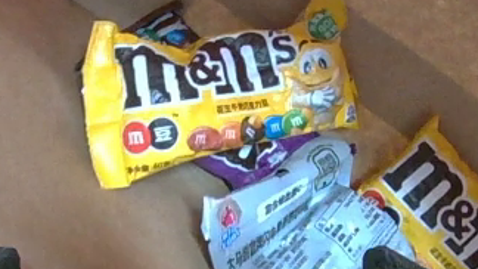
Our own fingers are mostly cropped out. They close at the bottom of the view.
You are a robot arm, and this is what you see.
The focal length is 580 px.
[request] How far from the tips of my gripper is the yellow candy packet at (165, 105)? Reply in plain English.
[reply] It's 0.086 metres.
